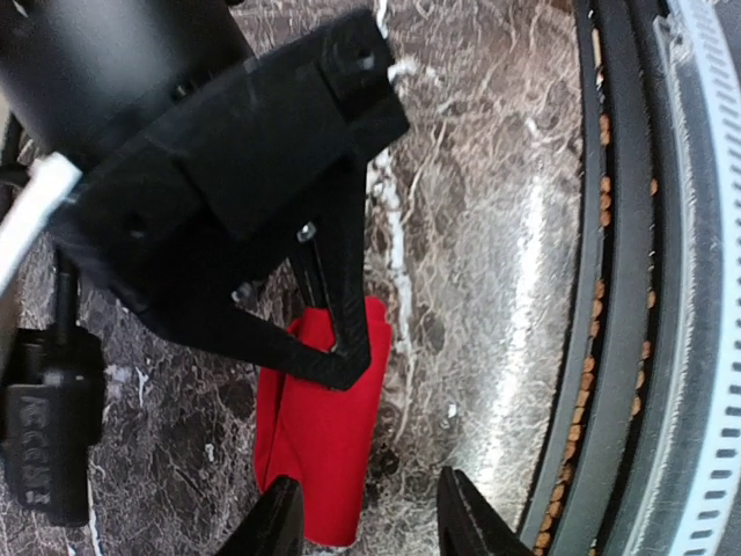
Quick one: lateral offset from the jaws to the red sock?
17 mm left.
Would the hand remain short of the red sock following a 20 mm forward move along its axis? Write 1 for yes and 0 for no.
1
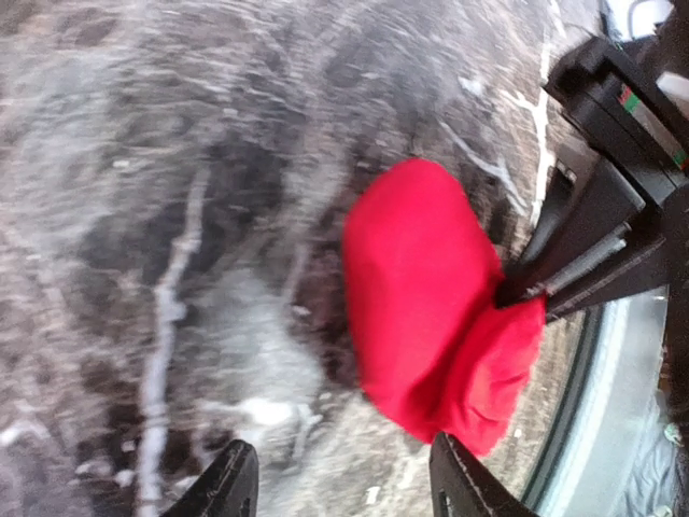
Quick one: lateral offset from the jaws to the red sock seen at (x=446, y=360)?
38 mm right.
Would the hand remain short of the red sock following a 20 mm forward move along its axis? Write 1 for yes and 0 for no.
1
